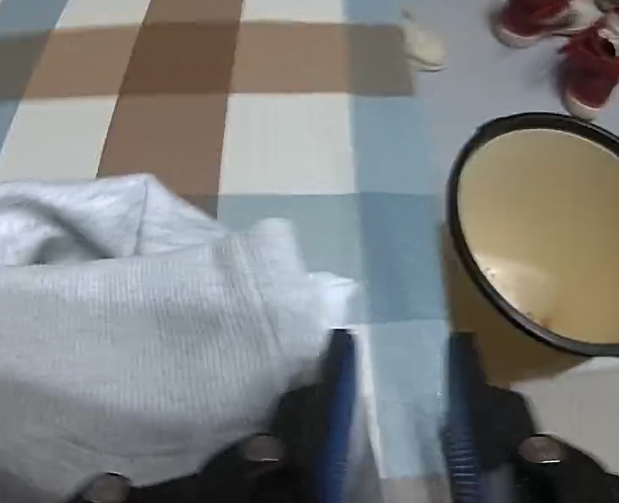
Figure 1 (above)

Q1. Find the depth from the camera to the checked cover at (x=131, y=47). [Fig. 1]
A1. ~10.5 in

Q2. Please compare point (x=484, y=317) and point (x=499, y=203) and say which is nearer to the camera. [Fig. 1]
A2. Point (x=484, y=317)

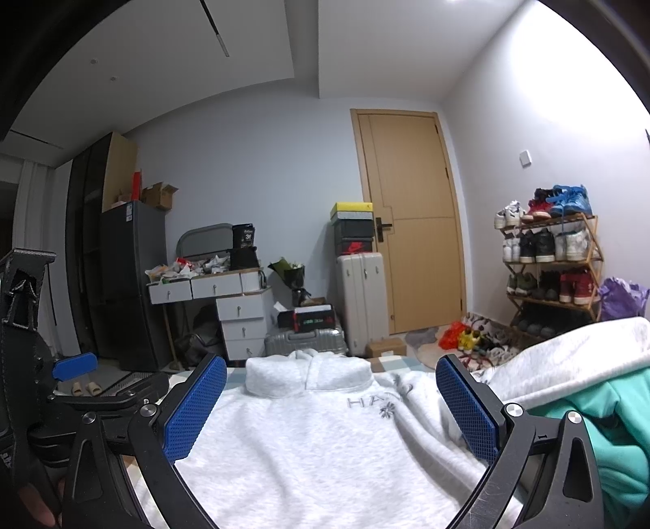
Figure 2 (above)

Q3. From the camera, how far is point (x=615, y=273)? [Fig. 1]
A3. ~17.6 in

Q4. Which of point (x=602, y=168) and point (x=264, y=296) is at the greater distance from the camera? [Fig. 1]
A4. Point (x=602, y=168)

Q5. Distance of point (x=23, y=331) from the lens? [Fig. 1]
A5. ~5.8 in

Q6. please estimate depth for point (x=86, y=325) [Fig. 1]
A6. ~5.8 in

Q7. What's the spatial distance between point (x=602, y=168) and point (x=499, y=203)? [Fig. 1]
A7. ~4.5 in

